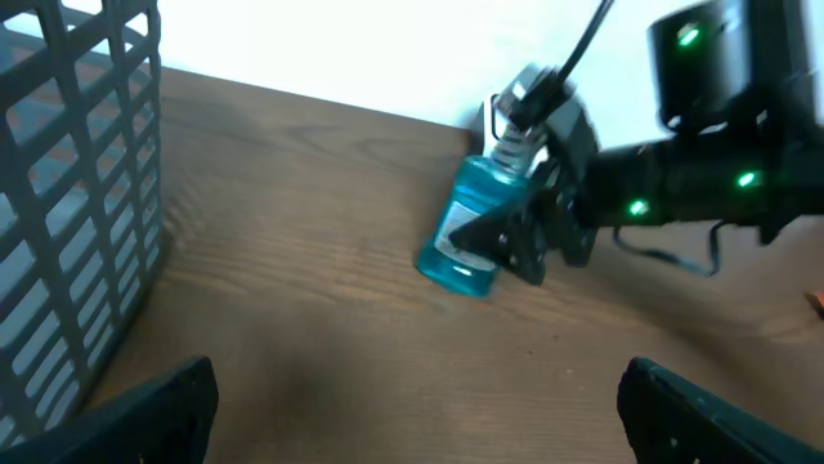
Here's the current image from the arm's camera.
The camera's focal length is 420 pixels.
(1) i need the depth for the blue bottle at (x=452, y=270)
Solution: about 40.0cm
(2) Left or right: where is the blue bottle at (x=452, y=270) relative to the jaws?
Solution: right
